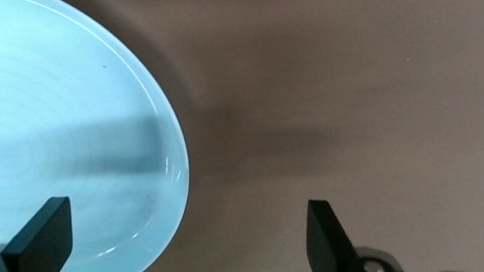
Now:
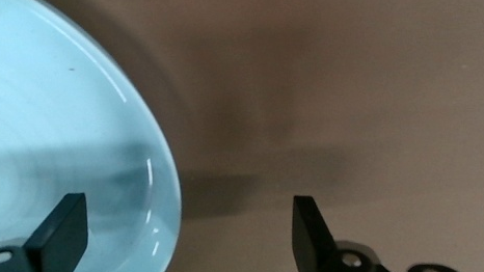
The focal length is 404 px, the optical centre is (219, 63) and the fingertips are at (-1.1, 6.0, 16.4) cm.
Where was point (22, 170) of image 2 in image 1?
[63, 147]
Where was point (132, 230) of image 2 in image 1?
[153, 191]
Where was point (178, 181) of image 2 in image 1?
[187, 155]
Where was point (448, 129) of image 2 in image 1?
[403, 110]
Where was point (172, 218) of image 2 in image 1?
[183, 184]
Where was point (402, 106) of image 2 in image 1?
[364, 91]
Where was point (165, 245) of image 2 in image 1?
[178, 207]
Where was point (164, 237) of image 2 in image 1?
[177, 199]
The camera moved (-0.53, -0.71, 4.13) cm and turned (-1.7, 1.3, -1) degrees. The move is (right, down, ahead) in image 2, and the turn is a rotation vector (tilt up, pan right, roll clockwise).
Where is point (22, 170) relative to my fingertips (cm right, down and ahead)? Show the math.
Match in image 1: (63, 147)
Lens distortion: small
Corrected for the turn = (63, 147) rotated by (1.7, -1.3, 1) degrees = (52, 132)
Parallax in y = 132 - 170 = -38 px
Pixels from centre = 132 - 63 = 69 px
Depth = (focal length * move down - pixels from centre * move ahead) / parallax = (404 * (-0.71) - 69 * 4.13) / (-38) = (-286.84 - 284.97) / (-38) = -571.81 / (-38) = 15.0 cm
Right of the camera = (x - centre x) * depth / focal length = (22 - 219) * 15.0 / 404 = -7.3 cm
Down from the camera = (y - centre y) * depth / focal length = (170 - 63) * 15.0 / 404 = 4.0 cm
Offset = (right, down, depth) - fingertips = (-7.3, 4.0, 15.0) - (-1.1, 6.0, 16.4) = (-6.2, -2.0, -1.4) cm
Between the fingers? no
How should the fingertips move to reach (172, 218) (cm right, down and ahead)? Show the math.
Match in image 1: (183, 184)
Lens distortion: small
Corrected for the turn = (183, 184) rotated by (1.7, -1.3, 1) degrees = (172, 171)
Parallax in y = 171 - 218 = -47 px
Pixels from centre = 171 - 63 = 108 px
Depth = (focal length * move down - pixels from centre * move ahead) / parallax = (404 * (-0.71) - 108 * 4.13) / (-47) = (-286.84 - 446.04) / (-47) = -732.88 / (-47) = 15.6 cm
Right of the camera = (x - centre x) * depth / focal length = (172 - 219) * 15.6 / 404 = -1.8 cm
Down from the camera = (y - centre y) * depth / focal length = (218 - 63) * 15.6 / 404 = 6.0 cm
Offset = (right, down, depth) - fingertips = (-1.8, 6.0, 15.6) - (-1.1, 6.0, 16.4) = (-0.7, 0.0, -0.8) cm
Between the fingers? yes
